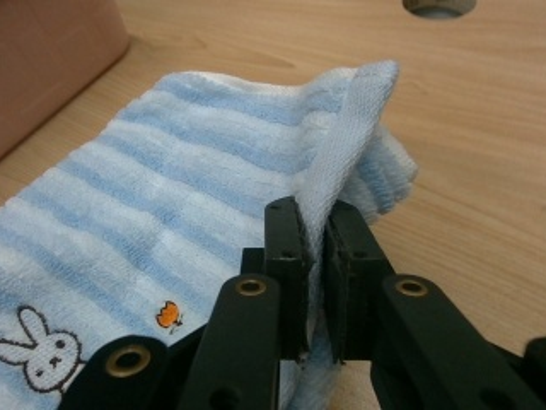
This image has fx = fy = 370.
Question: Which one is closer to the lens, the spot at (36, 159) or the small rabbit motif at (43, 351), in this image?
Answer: The small rabbit motif at (43, 351).

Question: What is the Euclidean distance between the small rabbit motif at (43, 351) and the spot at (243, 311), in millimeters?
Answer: 80 mm.

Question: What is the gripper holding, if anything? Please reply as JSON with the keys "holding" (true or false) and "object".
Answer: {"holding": true, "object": "light blue and white striped towel"}

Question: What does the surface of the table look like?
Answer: Light brown wood grain

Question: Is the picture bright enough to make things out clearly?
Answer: Yes, the scene is evenly lit and the main objects are easy to make out.

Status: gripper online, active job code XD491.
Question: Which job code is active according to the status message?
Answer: The active job code is XD491.

